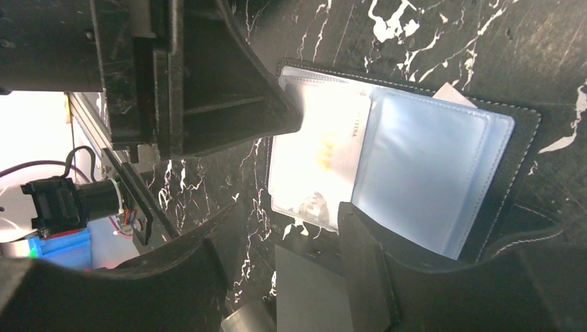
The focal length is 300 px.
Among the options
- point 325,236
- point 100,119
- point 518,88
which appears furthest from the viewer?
point 100,119

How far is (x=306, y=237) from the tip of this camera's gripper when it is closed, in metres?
0.088

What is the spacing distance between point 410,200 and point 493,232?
0.132 feet

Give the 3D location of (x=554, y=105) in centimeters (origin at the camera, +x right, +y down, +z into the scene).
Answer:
(10.4, -2.5, 11.9)

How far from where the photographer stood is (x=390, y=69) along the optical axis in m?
0.161

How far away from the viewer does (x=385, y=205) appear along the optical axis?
16.7 centimetres

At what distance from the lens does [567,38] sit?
0.113m

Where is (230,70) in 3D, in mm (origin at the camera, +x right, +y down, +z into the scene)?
(-30, -47, 143)

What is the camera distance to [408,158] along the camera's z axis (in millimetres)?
154

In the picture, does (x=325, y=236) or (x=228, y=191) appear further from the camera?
(x=228, y=191)

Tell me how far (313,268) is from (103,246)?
0.698 m

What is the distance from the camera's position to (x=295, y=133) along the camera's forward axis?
0.202 meters

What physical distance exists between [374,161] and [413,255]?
0.094 meters

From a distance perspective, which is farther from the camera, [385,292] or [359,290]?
[359,290]

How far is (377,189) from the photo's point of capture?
0.169m

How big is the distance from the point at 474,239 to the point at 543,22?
0.316 ft

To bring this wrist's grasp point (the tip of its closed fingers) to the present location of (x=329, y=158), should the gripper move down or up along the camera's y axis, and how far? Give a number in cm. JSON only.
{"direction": "up", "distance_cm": 2.5}

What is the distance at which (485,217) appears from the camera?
14.2 cm

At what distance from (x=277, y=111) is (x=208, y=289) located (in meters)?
0.108

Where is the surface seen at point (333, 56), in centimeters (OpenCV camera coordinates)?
(2.4, -6.9, 18.4)

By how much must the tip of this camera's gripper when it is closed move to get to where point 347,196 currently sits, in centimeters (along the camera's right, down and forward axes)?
(3.4, -0.2, 3.5)

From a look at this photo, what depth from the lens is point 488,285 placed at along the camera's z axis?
4.0 centimetres

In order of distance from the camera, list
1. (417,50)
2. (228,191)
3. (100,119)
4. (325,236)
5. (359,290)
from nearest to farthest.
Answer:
1. (359,290)
2. (417,50)
3. (325,236)
4. (228,191)
5. (100,119)

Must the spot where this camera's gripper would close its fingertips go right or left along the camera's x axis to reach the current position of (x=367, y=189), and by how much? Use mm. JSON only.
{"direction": "right", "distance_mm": 44}

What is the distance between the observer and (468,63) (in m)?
0.136

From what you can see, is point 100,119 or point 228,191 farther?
point 100,119

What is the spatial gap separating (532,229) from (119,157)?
1.836ft
